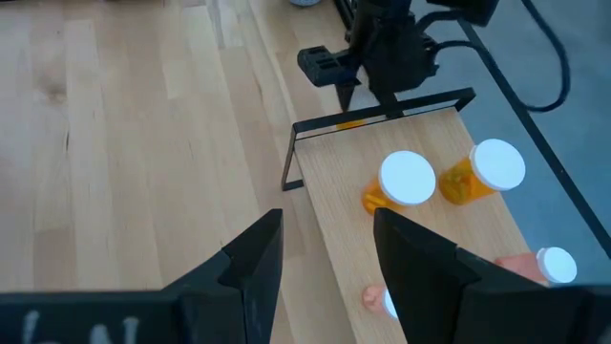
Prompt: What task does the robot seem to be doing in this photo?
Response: It seems to be reaching toward the small bottles on a wooden shelf, perhaps to pick one up or arrange them.

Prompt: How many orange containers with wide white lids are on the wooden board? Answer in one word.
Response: Two

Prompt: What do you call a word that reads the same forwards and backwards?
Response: A word that reads the same in both directions is called a palindrome.

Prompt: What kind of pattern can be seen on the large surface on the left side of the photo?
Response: It has a wood-grain pattern made up of long planks or strips.

Prompt: Point (358,133) nearer to the lens than point (594,169)? Write 1 for yes and 0 for no.
Response: 1

Prompt: Please compare point (465,90) and point (476,80) and say which is nearer to the camera.
Response: point (465,90)

Prompt: Give the depth of the light-wood shelf at pixel (335,206) relative to the camera.
Response: 295 mm

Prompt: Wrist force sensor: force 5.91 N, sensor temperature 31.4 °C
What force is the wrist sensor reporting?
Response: 5.91 N

Prompt: Taking point (413,195) as the closer one, how much farther is point (492,239)?
Response: 61 mm

